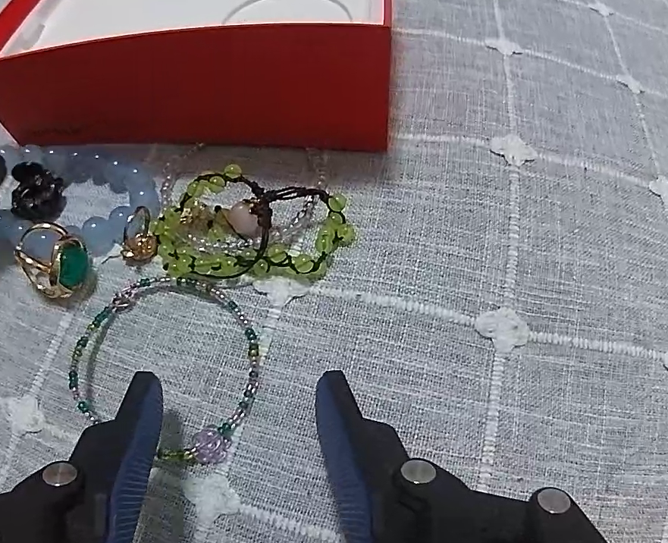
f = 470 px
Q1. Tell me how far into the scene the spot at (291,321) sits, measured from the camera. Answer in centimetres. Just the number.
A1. 14.4

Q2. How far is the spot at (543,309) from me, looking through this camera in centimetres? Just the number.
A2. 14.1

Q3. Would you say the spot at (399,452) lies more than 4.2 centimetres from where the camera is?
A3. yep

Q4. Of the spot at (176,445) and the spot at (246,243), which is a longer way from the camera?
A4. spot at (246,243)

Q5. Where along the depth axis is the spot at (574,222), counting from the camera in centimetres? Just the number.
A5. 15.3

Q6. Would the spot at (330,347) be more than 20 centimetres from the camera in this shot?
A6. nope

